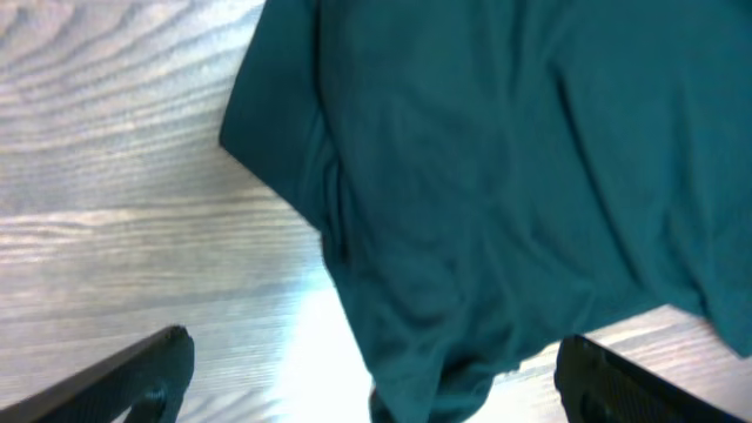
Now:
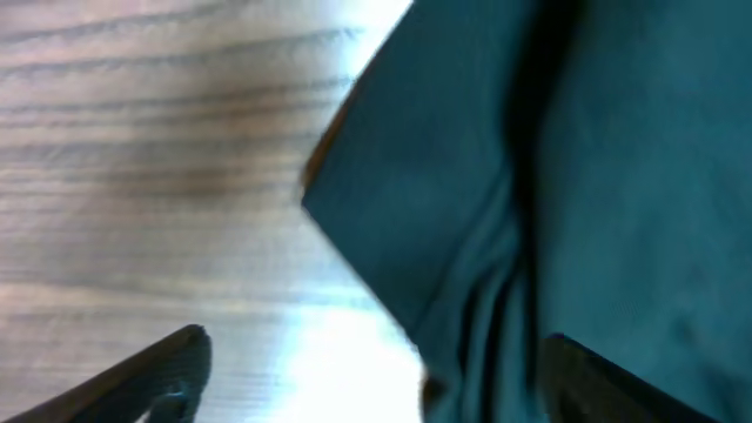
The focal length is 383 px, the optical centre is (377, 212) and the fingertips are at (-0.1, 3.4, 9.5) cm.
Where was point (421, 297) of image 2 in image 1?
[292, 177]
